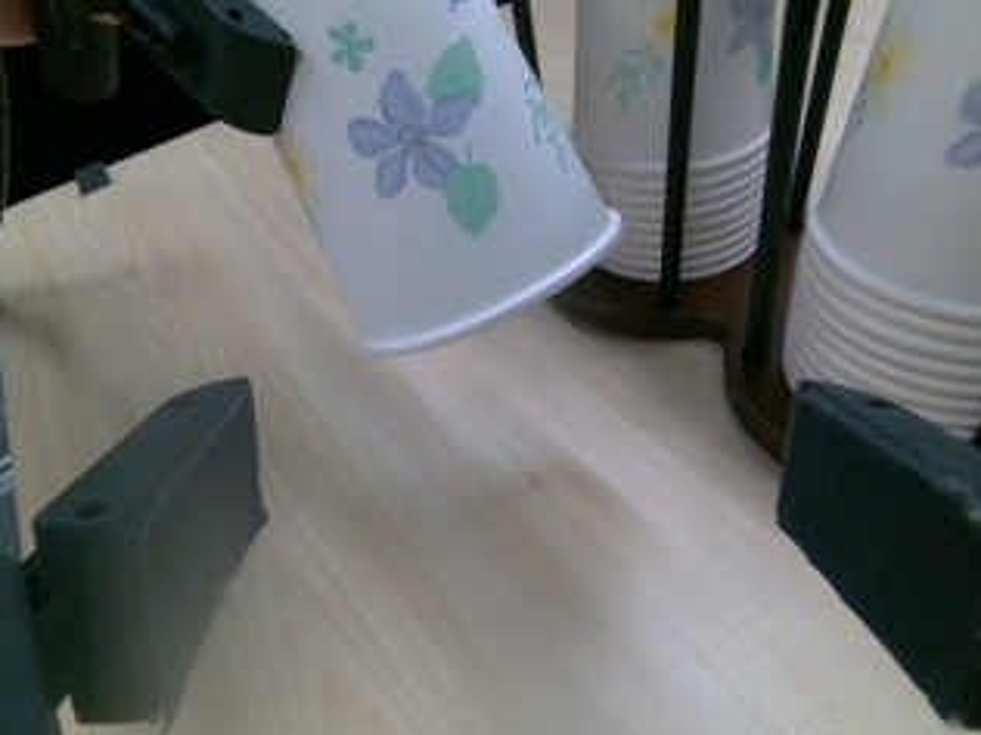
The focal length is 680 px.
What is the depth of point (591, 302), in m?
0.248
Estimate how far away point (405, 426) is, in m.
0.235
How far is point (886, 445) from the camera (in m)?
0.075
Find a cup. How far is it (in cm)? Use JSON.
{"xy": [461, 221], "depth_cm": 13.6}
